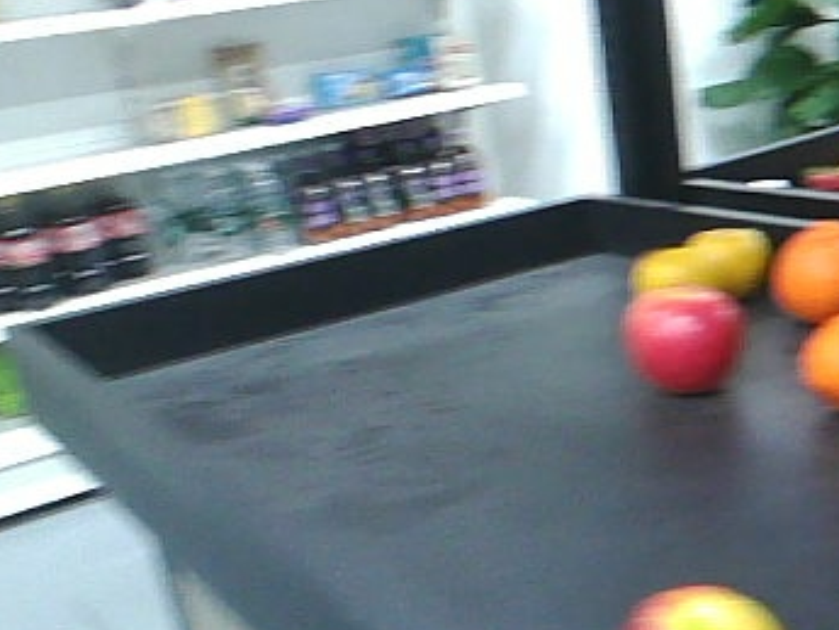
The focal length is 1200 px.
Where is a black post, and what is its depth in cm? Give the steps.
Pixel: (657, 166)
Edge pixels: (605, 63), (671, 55)
Span in the image = sqrt((671 - 605)**2 + (63 - 55)**2) = 66 px
Real span ~ 7.9 cm
Depth = focal length * real span / span in the image = 1200 * 7.9 / 66 = 143.6 cm
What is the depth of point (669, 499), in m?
0.826
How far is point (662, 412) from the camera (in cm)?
98.5
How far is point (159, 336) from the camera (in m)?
1.249
